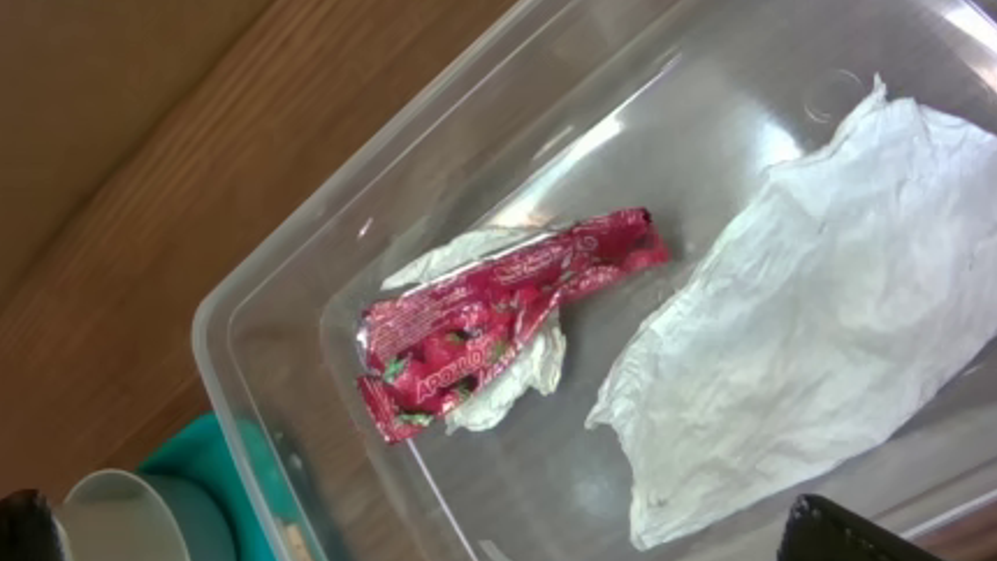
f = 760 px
(1) State whether the white napkin @ [893, 242] appears to the left or right of the gripper in the photo.
Solution: right
(2) Should the gripper move right or left so that it ends up farther from the red wrapper @ [446, 334]?
Solution: left
(3) The direction from the white napkin @ [893, 242] to the red wrapper @ [446, 334] in the image: down or up?
Solution: down
